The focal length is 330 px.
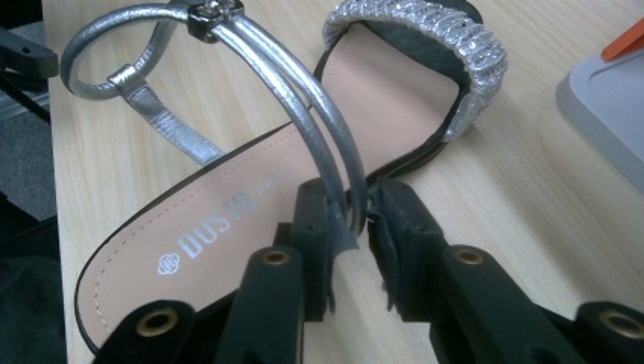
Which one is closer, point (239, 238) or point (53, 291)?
point (239, 238)

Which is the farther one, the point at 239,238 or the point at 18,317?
the point at 18,317

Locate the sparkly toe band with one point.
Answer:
[444,25]

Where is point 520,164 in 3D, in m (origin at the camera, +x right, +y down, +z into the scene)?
(0.101, -0.009, 0.167)

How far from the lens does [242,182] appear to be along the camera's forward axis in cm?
12.9

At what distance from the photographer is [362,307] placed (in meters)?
0.143

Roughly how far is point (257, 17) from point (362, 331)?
0.211 metres

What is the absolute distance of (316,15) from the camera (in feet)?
0.743

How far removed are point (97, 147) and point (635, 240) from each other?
27.9 centimetres

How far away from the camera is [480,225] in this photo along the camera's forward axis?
15.5cm

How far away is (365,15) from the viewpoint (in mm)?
169

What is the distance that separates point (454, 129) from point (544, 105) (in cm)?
6.1

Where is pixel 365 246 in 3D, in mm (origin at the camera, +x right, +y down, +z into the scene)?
(20, 30, 154)

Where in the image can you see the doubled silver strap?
(318, 143)

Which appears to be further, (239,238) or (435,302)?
(239,238)

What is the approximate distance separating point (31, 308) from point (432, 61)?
31.3cm

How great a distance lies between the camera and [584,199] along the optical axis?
0.157 meters

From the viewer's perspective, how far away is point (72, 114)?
204 millimetres

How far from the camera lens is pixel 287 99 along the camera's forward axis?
0.077 meters
